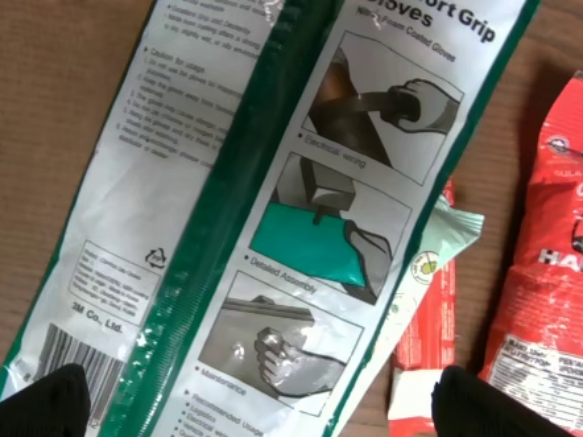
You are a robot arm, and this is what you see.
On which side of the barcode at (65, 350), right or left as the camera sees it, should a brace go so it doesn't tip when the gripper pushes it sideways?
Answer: Left.
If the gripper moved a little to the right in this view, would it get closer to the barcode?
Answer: No.
